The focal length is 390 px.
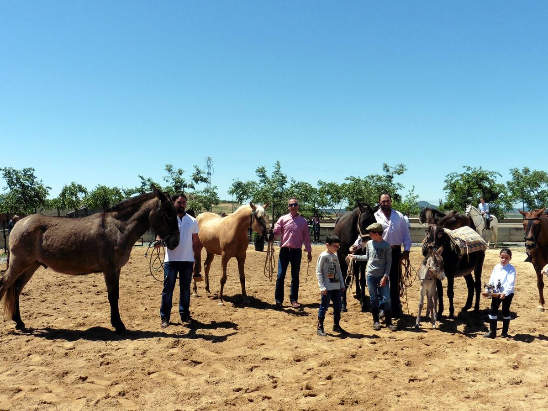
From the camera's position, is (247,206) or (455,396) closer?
(455,396)

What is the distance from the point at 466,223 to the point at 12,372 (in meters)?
8.88

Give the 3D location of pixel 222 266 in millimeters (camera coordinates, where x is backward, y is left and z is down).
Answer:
(-7780, 1030, 1232)

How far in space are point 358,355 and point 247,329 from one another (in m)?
1.82

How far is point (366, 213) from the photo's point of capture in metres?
6.74

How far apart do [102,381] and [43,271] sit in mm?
8737

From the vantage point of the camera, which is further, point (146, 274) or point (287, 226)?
point (146, 274)

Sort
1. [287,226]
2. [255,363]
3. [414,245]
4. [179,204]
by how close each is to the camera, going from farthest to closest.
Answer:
1. [414,245]
2. [287,226]
3. [179,204]
4. [255,363]

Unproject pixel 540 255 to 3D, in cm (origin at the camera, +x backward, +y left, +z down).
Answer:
(-760, -512, 96)

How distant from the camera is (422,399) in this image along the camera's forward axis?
3.69 metres

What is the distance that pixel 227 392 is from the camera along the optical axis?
151 inches

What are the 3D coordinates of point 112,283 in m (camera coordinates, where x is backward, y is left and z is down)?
(-5.80, 2.43, 1.17)

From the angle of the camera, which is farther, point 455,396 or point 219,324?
point 219,324

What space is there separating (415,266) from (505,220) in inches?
804

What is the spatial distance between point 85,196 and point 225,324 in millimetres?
44990

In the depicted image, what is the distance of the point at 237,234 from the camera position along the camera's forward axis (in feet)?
25.7

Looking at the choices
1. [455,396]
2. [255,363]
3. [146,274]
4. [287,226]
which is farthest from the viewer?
[146,274]

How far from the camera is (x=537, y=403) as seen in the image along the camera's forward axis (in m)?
3.60

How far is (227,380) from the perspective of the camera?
4130 millimetres

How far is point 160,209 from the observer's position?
19.5 feet

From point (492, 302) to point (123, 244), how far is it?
5.41 meters

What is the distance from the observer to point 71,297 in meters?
8.02

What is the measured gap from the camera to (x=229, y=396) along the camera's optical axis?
12.3ft
